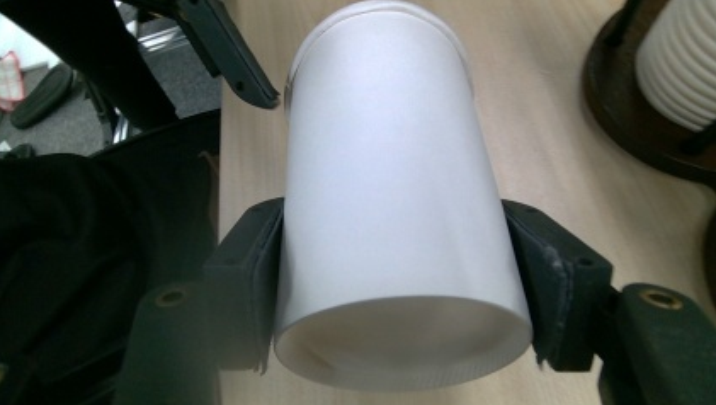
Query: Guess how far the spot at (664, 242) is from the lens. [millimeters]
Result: around 156 mm
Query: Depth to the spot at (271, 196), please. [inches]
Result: around 8.1 in
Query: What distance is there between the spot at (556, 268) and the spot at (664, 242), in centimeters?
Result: around 13.2 cm
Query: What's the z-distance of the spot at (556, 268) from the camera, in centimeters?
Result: around 6.5 cm
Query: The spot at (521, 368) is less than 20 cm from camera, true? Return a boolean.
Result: true
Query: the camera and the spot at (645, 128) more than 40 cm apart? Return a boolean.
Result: false
